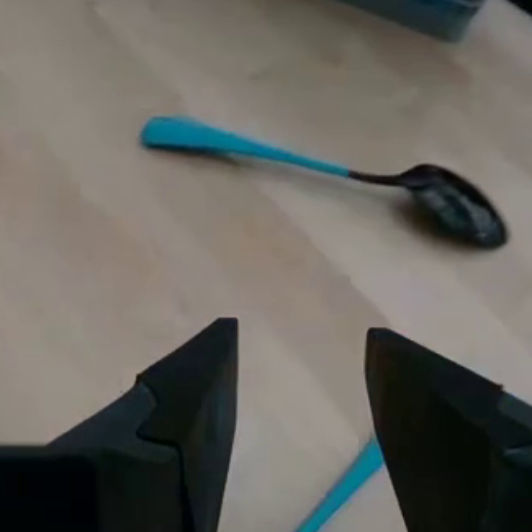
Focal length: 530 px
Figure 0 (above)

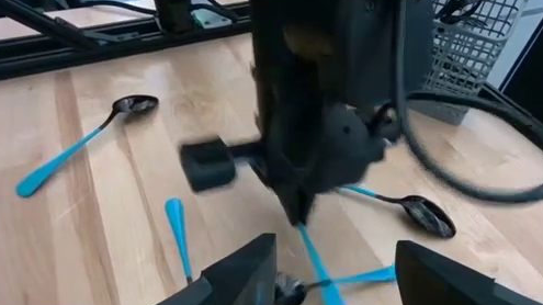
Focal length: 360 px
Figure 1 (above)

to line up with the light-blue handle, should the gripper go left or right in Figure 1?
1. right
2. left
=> 2.
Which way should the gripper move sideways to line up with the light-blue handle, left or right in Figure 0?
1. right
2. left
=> 2.
